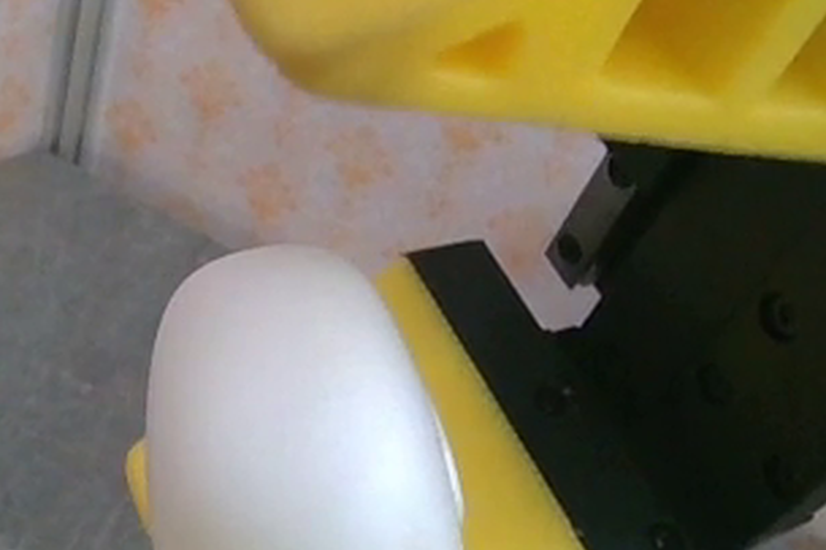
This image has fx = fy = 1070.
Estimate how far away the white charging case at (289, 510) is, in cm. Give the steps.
Physical size ≈ 2.1 cm
Endpoints: (153, 541), (457, 473)
Size in the image = sqrt((457 - 153)^2 + (541 - 473)^2) = 312 px
Depth = focal length * physical size / size in the image = 1070 * 2.1 / 312 = 7.2 cm
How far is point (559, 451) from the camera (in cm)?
15.7
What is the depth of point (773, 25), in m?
0.070
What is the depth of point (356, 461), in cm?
6.7
